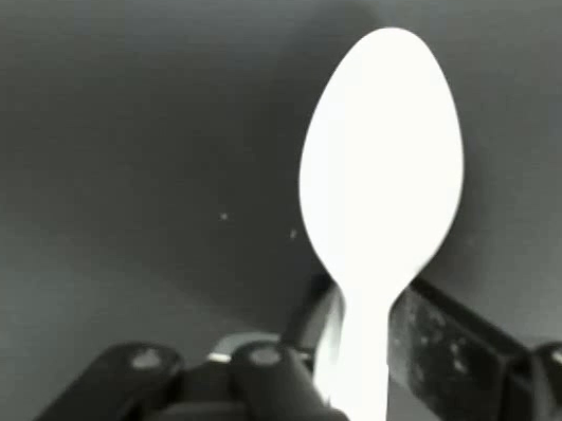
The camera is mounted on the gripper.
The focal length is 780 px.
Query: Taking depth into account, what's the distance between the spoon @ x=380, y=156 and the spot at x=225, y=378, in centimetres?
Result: 6.0 cm
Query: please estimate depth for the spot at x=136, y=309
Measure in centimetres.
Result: 17.1 cm
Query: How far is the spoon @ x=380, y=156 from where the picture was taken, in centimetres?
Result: 15.6 cm
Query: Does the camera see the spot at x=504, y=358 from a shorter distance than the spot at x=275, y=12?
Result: yes
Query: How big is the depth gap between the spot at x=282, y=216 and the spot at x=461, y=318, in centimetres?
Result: 2.5 cm
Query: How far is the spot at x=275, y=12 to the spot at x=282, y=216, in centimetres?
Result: 4.2 cm
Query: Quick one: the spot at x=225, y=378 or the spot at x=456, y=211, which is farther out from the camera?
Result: the spot at x=456, y=211
